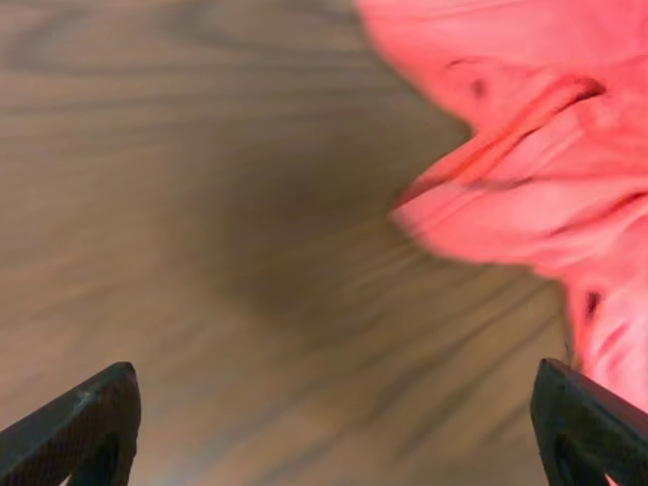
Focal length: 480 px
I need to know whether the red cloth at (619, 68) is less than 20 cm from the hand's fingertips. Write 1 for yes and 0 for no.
0
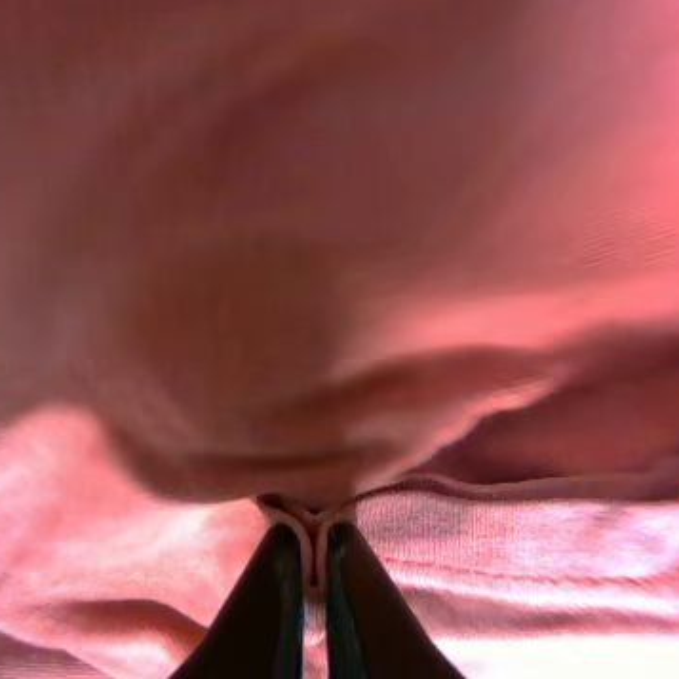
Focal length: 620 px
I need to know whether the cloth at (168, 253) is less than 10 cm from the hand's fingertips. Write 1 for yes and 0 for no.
1
